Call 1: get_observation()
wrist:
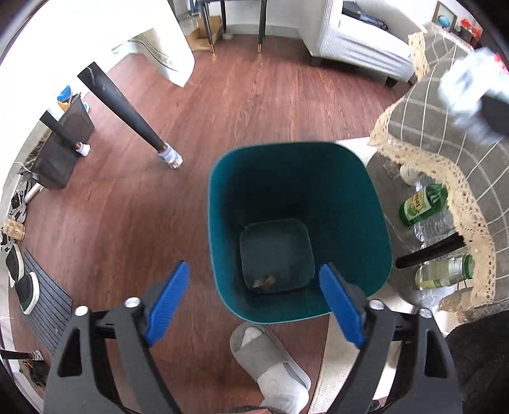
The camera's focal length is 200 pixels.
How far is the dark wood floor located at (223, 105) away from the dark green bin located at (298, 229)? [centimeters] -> About 55.8cm.
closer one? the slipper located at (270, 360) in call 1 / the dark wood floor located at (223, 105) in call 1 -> The slipper.
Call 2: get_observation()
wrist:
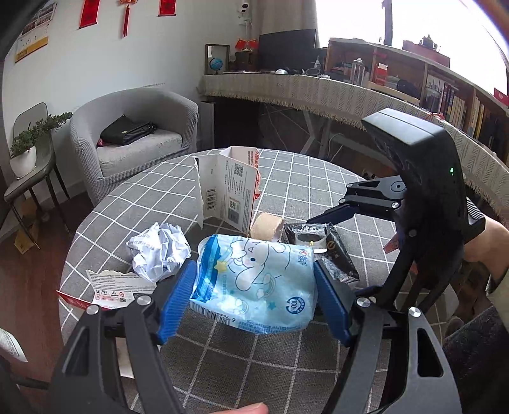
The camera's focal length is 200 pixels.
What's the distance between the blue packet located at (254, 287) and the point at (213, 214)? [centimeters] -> About 12.7cm.
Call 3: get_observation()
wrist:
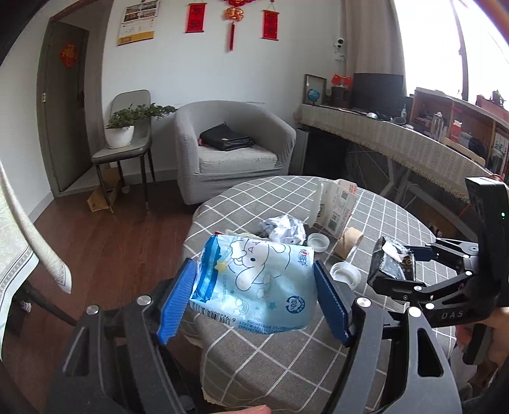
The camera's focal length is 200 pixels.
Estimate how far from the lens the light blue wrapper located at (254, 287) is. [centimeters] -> About 11.0cm.
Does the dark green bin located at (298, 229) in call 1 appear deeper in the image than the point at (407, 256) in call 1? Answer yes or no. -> Yes.
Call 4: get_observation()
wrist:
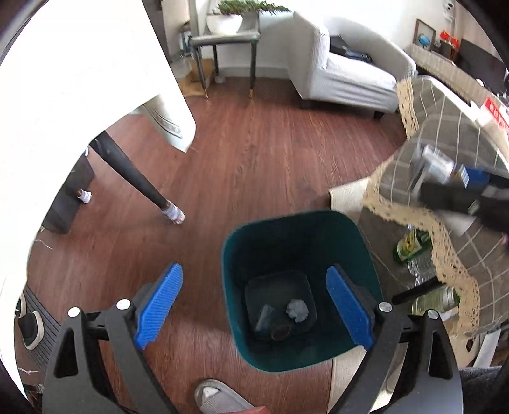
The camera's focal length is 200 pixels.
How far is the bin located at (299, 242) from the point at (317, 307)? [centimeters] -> About 22.2cm.
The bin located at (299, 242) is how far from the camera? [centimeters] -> About 38.8cm.
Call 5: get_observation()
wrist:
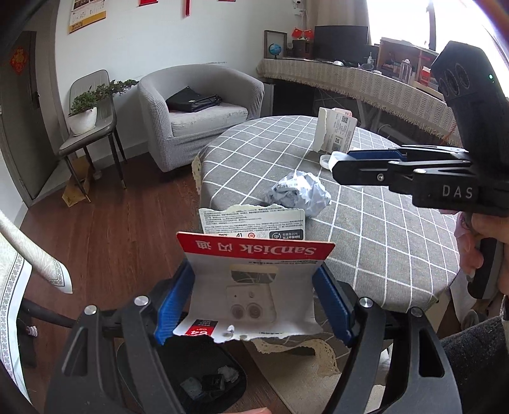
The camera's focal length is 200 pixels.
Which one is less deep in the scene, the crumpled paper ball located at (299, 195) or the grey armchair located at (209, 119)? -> The crumpled paper ball.
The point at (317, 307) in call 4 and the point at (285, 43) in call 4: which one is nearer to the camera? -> The point at (317, 307) in call 4.
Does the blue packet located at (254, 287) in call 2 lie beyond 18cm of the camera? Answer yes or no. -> No.
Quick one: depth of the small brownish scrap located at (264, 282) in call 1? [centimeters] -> About 44.3cm.
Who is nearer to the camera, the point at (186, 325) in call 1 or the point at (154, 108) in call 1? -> The point at (186, 325) in call 1.
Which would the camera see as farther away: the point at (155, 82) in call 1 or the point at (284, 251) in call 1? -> The point at (155, 82) in call 1.
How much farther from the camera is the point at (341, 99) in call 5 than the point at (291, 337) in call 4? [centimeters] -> 93.4cm.
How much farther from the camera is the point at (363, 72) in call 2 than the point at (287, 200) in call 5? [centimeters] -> 48.6cm.
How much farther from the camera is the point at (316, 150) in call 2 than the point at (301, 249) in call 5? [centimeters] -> 112.3cm.
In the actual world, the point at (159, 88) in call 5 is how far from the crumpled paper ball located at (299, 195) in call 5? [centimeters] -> About 138.0cm.
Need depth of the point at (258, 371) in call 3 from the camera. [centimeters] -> About 12.2cm.
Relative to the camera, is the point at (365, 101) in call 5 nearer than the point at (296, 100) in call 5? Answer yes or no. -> Yes.
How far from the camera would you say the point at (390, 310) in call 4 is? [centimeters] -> About 6.1cm.
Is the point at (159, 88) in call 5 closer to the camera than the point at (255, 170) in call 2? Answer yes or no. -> No.
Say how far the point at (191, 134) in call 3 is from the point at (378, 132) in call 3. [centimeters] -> About 100.2cm.
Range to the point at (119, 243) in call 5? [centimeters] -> About 77.0cm.
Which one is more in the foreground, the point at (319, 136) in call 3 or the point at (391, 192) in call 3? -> The point at (391, 192) in call 3.
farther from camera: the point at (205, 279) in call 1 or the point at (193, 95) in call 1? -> The point at (193, 95) in call 1.
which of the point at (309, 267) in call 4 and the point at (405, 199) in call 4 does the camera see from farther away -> The point at (309, 267) in call 4.
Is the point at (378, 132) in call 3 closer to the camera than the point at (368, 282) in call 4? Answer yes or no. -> No.
